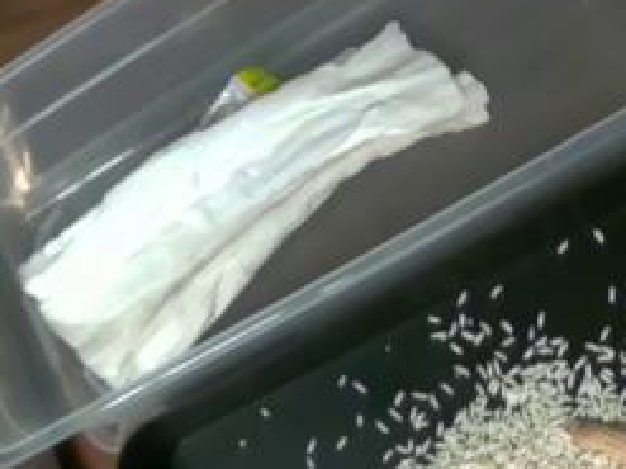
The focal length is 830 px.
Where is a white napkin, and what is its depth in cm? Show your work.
Location: (153, 262)
Endpoints: (61, 335), (429, 53)
Apparent size = √((429 - 61)² + (335 - 53)²) = 464 px
Actual size ≈ 19.5 cm
Depth = focal length × actual size / apparent size = 830 × 19.5 / 464 = 34.9 cm
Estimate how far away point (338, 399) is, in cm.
36.2
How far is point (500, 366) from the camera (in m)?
0.35
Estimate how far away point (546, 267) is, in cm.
34.5
